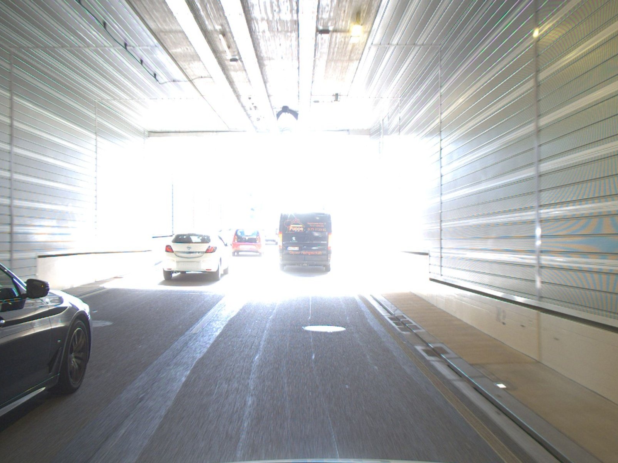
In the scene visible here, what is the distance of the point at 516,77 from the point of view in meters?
8.12

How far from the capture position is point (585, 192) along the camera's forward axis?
6210 millimetres

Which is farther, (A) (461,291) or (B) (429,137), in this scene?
(B) (429,137)

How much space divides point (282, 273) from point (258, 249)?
980 cm

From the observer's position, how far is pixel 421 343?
8.88 metres

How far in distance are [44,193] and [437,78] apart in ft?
28.9

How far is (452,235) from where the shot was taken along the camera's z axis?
37.7 ft

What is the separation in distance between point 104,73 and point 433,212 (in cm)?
808

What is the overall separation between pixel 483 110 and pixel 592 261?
401 cm

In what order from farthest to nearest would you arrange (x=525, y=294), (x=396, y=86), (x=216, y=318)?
(x=396, y=86) → (x=216, y=318) → (x=525, y=294)

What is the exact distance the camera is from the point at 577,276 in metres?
6.37

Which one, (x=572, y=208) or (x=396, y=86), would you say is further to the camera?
(x=396, y=86)

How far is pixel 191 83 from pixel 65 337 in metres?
10.9

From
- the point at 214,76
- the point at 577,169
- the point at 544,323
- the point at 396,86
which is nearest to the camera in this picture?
the point at 577,169

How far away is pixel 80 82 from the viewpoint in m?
15.3

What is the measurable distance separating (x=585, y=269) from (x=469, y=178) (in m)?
4.26

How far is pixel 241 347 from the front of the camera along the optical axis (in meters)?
8.22

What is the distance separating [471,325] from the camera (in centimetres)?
1022

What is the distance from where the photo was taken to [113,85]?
15.6 m

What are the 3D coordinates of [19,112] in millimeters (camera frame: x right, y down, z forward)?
(-5839, -2293, 12549)

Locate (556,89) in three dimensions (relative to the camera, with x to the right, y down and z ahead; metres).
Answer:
(2.74, -1.50, 6.89)

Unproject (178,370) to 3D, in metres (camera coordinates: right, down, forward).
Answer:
(-1.42, 1.45, 6.80)

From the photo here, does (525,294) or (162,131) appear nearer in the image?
(525,294)
